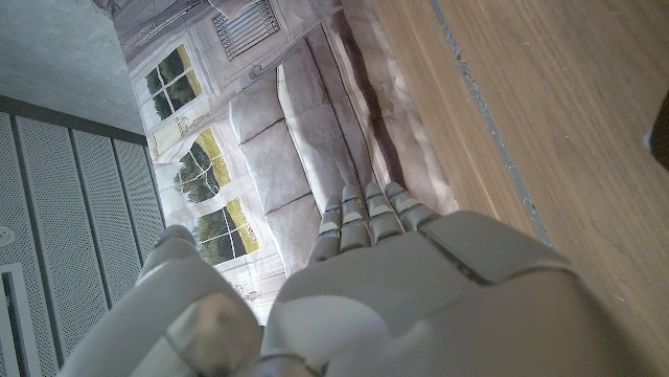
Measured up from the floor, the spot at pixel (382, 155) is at 5in.
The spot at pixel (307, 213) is 13in above the floor.
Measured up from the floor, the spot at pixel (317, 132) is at 10in.
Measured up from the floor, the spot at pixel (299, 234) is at 15in.
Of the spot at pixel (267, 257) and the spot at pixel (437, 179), the spot at pixel (437, 179) is lower.
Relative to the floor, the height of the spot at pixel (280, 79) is 11in.
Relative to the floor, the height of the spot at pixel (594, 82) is 0in.
